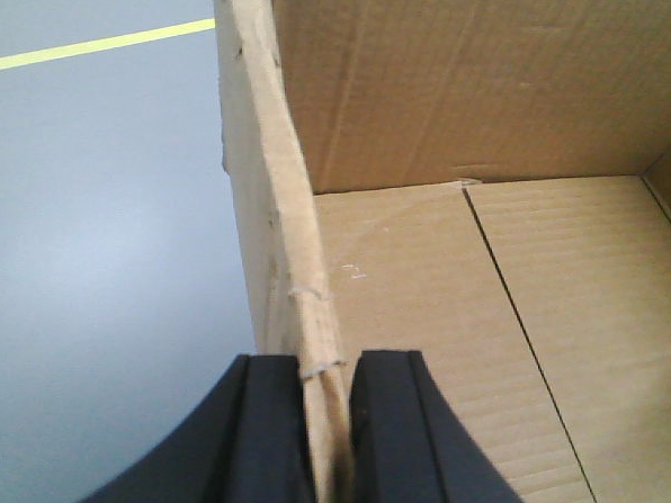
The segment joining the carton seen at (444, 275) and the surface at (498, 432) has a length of 4 inches.
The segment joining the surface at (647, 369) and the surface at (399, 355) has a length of 11 inches.
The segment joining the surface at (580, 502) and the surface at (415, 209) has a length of 7 inches.
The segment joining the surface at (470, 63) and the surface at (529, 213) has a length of 5 inches.
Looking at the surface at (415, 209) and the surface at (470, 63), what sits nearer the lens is the surface at (470, 63).
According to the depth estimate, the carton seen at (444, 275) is 13 inches from the camera.
